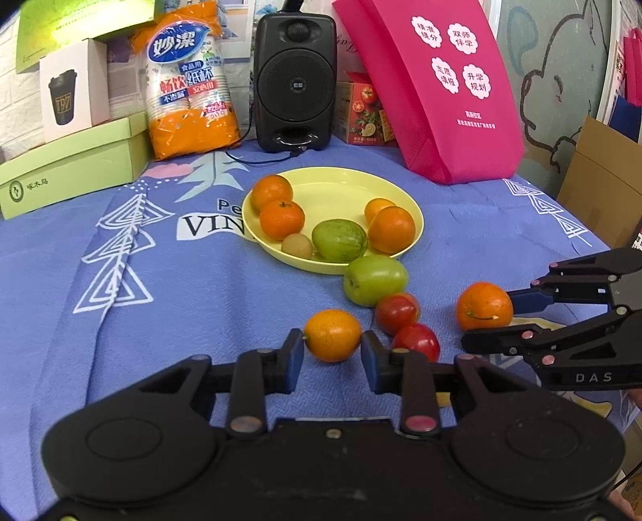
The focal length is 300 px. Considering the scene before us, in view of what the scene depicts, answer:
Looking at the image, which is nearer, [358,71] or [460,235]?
[460,235]

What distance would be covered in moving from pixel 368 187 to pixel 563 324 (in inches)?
10.45

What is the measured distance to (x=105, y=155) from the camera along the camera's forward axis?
29.6cm

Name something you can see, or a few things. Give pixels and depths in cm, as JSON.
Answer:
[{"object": "blue cloth", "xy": [168, 320], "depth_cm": 18.1}, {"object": "green guava-like fruit", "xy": [339, 240], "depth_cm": 23.4}, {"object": "small kiwi", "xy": [297, 245], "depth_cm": 23.9}, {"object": "small orange fruit", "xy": [333, 335], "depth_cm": 15.0}]

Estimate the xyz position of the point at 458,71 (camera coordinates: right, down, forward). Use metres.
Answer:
(0.225, -0.344, 0.415)

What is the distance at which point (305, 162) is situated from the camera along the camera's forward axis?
40.2 cm

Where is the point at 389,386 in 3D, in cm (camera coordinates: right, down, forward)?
(2.1, 4.4, 10.1)

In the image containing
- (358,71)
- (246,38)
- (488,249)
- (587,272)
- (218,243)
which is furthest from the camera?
(358,71)

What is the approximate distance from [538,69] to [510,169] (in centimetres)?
51.8

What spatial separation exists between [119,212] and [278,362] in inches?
11.75

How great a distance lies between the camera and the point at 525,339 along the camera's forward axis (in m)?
0.139

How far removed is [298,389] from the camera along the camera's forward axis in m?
0.157

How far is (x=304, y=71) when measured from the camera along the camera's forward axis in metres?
0.369

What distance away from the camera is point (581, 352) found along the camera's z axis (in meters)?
0.103

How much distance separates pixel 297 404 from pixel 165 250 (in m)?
0.177

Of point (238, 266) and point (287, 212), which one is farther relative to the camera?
point (287, 212)

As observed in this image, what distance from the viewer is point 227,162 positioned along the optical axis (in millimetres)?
395

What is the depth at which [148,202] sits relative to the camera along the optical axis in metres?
0.306
